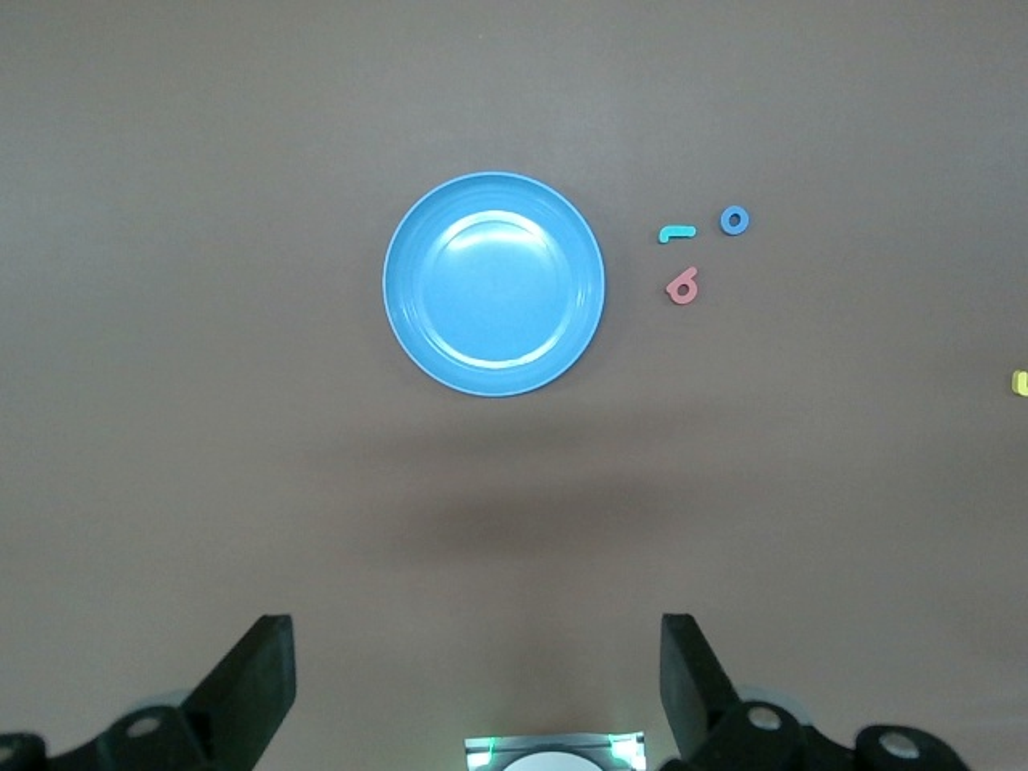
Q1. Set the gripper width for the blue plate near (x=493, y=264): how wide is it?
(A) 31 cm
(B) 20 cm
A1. (B) 20 cm

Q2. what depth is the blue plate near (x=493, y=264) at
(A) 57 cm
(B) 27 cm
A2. (A) 57 cm

